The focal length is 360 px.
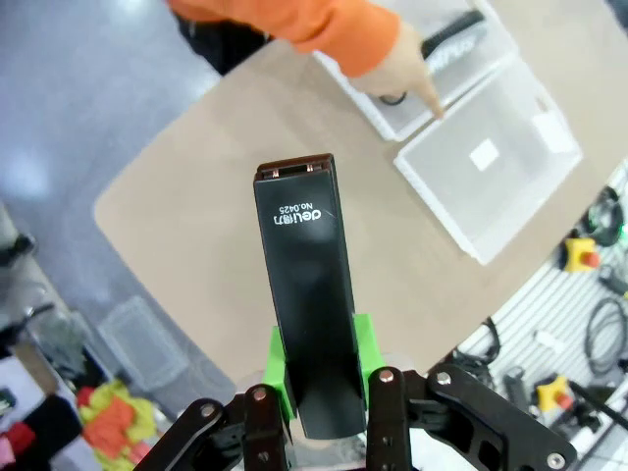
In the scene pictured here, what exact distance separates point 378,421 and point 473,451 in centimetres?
3.2

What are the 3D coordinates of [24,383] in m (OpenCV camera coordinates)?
(-1.403, 0.688, 1.199)

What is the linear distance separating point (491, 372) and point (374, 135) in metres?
0.611

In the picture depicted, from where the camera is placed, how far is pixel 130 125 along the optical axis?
4.356 feet

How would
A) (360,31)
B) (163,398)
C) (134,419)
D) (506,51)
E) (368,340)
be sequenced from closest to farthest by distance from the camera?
(368,340) < (360,31) < (506,51) < (134,419) < (163,398)

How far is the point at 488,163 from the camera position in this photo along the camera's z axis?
1.793 ft

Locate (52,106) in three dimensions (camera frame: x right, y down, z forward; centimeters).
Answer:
(-125.9, -64.3, 129.2)

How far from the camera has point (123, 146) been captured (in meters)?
1.338

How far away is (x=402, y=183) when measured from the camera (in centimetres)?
54.6

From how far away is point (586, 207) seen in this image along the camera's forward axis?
1.869ft

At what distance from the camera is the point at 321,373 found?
0.122 meters

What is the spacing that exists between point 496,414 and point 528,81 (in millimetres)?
593

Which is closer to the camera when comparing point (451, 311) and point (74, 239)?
point (451, 311)

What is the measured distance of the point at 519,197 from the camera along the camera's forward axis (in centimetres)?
54.4

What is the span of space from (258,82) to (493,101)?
39.8 cm

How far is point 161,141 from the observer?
51.8 centimetres
